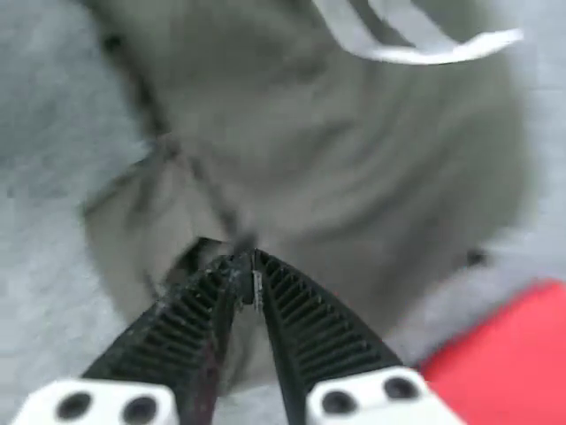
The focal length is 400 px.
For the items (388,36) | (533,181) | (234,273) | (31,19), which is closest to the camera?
(234,273)

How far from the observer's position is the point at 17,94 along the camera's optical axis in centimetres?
15.8

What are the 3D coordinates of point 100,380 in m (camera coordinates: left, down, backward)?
(0.034, 0.033, -0.078)

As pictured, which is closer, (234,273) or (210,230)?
(234,273)

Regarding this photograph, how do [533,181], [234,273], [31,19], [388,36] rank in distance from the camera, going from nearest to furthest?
[234,273] < [31,19] < [388,36] < [533,181]

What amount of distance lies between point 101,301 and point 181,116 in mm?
92

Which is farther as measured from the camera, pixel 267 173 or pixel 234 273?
pixel 267 173

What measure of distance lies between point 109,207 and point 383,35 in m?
0.144

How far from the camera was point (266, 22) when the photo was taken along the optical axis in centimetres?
17.2

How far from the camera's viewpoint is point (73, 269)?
0.586ft

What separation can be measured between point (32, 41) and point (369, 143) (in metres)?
0.148

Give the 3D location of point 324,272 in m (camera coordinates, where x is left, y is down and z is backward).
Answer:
(-0.023, 0.033, -0.204)

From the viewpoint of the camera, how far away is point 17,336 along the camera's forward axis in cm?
18.1

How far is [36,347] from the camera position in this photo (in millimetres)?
184

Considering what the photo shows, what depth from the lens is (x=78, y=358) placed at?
0.189 metres

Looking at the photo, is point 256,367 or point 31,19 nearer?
point 31,19

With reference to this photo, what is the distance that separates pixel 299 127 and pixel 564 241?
17.2 cm

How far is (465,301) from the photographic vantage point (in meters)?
0.226

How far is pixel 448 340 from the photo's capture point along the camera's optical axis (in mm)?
225

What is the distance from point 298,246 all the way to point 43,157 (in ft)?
0.384

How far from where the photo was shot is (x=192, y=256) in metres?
0.178

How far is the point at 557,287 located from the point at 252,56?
201 mm

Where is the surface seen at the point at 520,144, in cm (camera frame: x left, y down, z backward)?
(-12.7, -3.2, -21.1)
